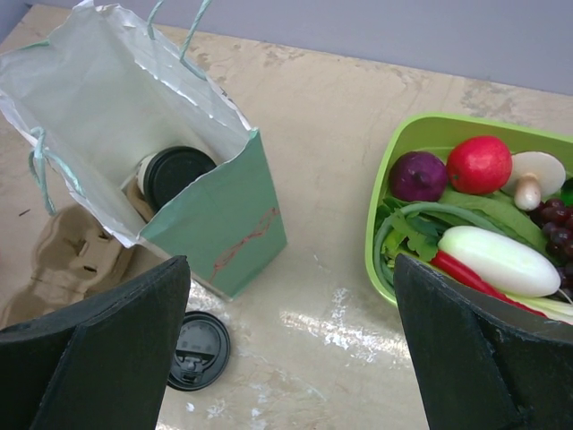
Question: Tell me how far it is between point 516,129 and point 187,240.
[1] 793 mm
[2] 243 mm
[3] 439 mm
Answer: 3

Question: How far into the scene is point 369,407, counting from the camera?
[1] 816 mm
[2] 408 mm
[3] 577 mm
Answer: 2

Question: What's the depth to point 163,333?
[1] 66 mm
[2] 118 mm
Answer: 2

Question: Which one is closer to the lens, point 296,14 or point 187,240, in this image?
[1] point 296,14
[2] point 187,240
Answer: 2

Question: Depth-wise, point 332,189 or point 459,237: which comes first?
[1] point 332,189
[2] point 459,237
Answer: 2

Question: Estimate the camera's range to point 516,129.
[1] 790 mm
[2] 1367 mm
[3] 457 mm
[4] 264 mm
Answer: 3

Question: Next, the distance between point 163,333 and point 369,407.
[1] 175 mm
[2] 40 mm
[3] 84 mm
[4] 365 mm
Answer: 4

